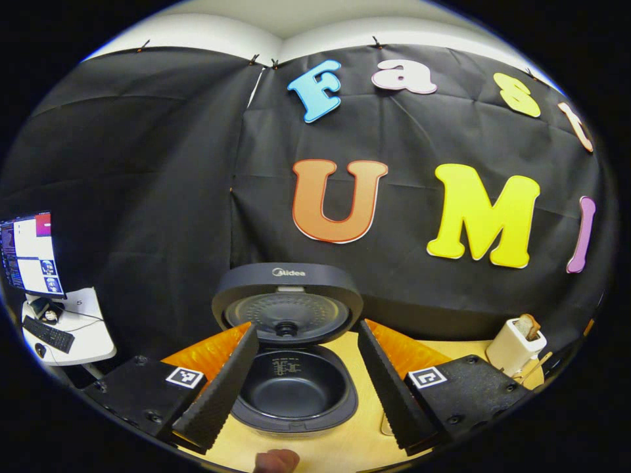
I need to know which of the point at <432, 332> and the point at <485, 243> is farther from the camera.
the point at <432, 332>
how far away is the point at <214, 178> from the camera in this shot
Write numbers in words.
seventy-five centimetres
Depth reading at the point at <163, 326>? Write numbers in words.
sixty-five centimetres
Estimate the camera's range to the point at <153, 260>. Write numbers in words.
sixty-two centimetres
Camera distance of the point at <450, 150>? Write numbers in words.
forty-four centimetres
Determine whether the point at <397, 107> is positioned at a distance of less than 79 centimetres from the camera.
yes
